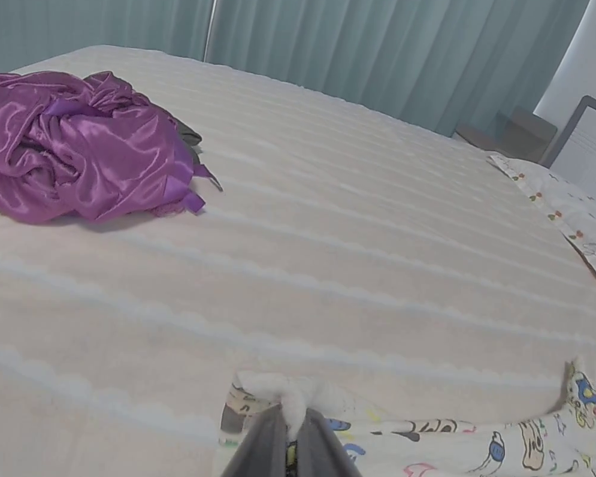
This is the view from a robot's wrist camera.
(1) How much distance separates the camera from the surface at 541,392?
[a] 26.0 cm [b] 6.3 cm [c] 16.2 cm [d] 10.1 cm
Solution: [a] 26.0 cm
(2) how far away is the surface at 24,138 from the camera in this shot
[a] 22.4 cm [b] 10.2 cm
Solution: [a] 22.4 cm
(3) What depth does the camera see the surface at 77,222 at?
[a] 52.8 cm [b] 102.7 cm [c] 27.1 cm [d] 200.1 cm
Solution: [c] 27.1 cm
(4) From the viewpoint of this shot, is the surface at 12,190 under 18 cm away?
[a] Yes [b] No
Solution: [b] No
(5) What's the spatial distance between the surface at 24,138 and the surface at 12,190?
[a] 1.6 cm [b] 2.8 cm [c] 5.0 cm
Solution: [c] 5.0 cm
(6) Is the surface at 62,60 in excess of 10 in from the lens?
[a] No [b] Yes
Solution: [b] Yes
